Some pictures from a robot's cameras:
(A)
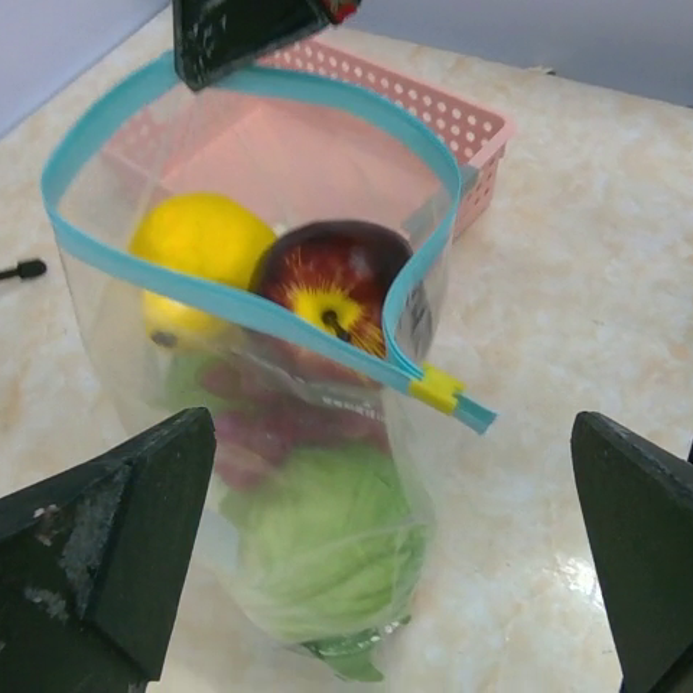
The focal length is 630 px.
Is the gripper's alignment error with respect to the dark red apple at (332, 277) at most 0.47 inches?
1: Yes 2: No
2
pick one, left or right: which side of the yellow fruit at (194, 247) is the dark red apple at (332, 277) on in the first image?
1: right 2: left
1
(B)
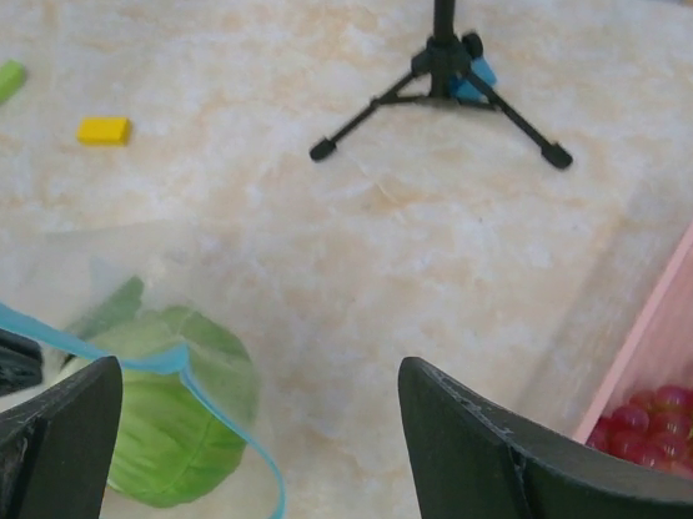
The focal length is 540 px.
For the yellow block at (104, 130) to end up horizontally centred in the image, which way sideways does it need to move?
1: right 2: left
1
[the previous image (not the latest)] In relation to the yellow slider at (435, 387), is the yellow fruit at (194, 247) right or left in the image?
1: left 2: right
1
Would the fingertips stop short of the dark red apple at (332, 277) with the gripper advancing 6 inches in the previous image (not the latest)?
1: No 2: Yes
1
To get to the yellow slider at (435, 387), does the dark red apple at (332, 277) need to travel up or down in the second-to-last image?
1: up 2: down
2
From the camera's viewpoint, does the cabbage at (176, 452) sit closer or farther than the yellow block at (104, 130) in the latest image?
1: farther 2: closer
2
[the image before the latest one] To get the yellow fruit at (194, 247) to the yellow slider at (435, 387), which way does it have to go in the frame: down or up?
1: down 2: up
1
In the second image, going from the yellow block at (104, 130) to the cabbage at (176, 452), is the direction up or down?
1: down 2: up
1
